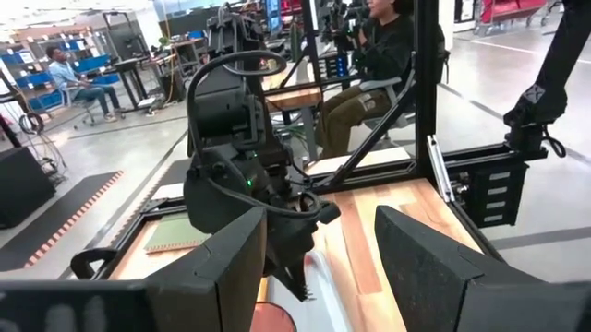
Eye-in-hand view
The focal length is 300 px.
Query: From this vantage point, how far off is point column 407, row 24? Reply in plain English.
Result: Roughly 1.78m.
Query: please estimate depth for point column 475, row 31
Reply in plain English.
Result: It's roughly 5.81m from the lens.
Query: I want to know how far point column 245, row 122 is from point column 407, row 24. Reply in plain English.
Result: About 1.81m apart.
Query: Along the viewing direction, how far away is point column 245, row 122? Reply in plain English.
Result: 0.34m, roughly.
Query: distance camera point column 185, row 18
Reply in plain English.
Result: Estimated at 4.98m.
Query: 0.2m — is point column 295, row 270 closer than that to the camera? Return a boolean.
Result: False
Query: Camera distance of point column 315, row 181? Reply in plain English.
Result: Roughly 0.79m.
